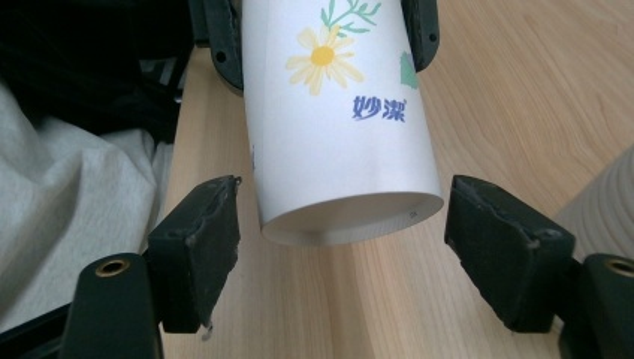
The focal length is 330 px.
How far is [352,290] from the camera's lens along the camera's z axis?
7.74 inches

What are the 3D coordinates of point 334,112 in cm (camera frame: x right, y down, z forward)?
(0.5, -1.8, 9.1)

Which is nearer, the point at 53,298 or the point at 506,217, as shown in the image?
the point at 506,217

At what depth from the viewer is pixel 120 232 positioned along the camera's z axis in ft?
0.752

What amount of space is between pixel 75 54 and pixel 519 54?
15.01 inches

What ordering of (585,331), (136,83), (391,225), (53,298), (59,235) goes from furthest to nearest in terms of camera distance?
(136,83), (59,235), (53,298), (391,225), (585,331)

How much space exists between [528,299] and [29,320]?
0.243 metres

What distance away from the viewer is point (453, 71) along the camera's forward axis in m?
0.288

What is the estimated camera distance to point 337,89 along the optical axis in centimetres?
9.2

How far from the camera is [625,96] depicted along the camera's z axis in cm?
25.0

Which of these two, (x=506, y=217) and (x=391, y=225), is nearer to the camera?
(x=506, y=217)

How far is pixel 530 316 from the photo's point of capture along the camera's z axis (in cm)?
7.0

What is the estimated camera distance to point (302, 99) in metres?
0.094

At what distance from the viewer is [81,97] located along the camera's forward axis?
0.272m

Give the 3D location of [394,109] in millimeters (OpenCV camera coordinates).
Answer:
(23, -20, 94)

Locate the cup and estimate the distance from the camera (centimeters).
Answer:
[337, 112], 9.0 centimeters

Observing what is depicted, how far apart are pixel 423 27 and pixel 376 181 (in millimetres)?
71

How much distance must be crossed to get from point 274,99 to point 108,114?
27.2 centimetres
